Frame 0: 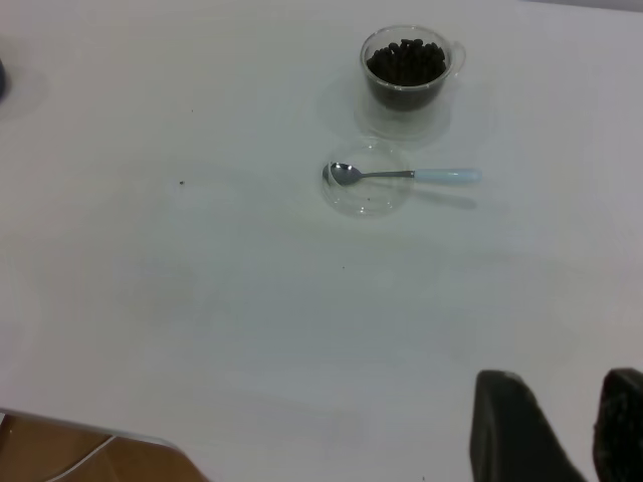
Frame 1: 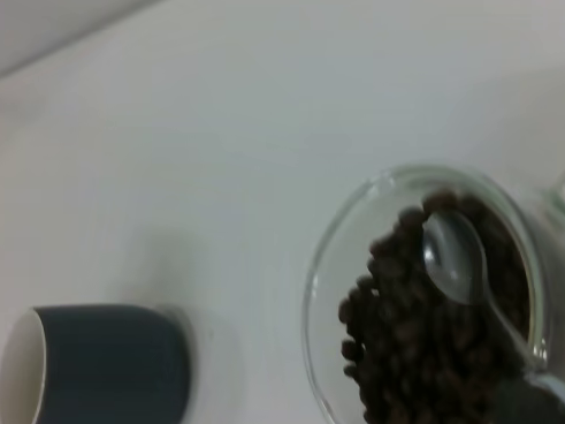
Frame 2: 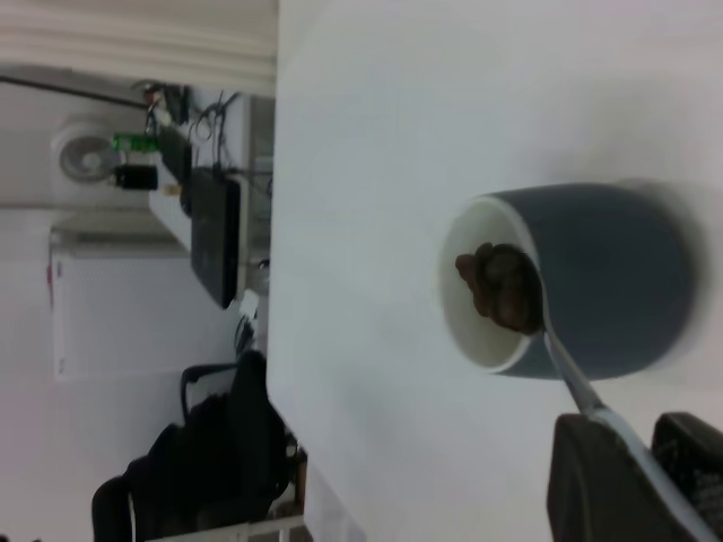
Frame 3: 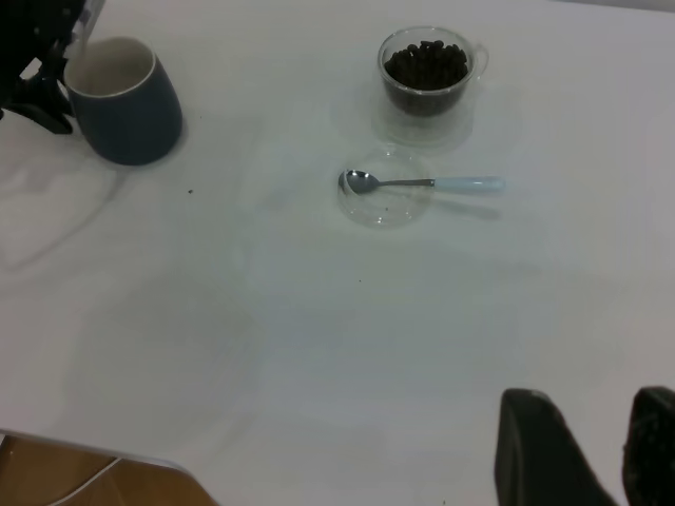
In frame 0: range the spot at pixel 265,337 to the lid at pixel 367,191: 172 millimeters
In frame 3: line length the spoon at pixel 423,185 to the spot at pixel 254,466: 283 millimeters
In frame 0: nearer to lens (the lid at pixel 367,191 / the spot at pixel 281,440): The spot at pixel 281,440
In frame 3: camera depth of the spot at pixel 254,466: 458 millimeters
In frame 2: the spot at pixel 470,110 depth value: 451 millimeters
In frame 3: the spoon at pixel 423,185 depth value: 580 millimeters
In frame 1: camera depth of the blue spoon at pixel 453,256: 189 millimeters
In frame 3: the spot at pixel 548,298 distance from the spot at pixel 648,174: 163 millimeters
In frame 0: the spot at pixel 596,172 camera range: 574 millimeters
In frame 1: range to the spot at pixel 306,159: 361 millimeters
